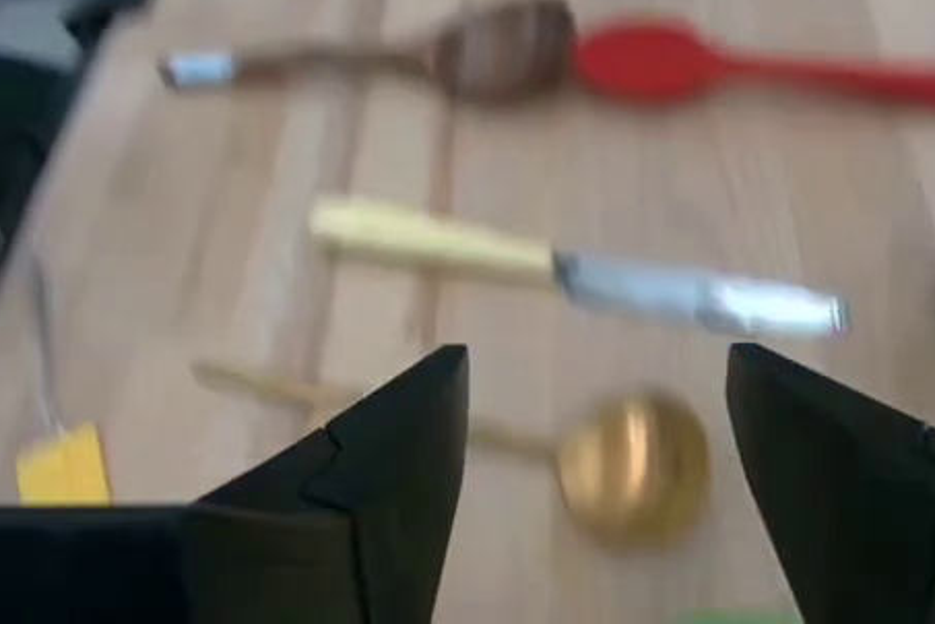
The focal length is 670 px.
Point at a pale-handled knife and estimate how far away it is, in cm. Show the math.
Position in the image: (731, 304)
Endpoints: (310, 220), (844, 326)
Span in the image = √((844 - 310)² + (326 - 220)²) = 544 px
Actual span ≈ 21.5 cm
Distance from the camera = focal length · actual span / span in the image = 670 · 21.5 / 544 = 26.5 cm
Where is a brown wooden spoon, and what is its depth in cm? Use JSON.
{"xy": [494, 56], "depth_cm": 30.4}
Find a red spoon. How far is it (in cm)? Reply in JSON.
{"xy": [645, 58], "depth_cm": 29.0}
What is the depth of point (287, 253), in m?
0.30
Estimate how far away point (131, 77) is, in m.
0.38
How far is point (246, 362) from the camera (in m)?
0.28
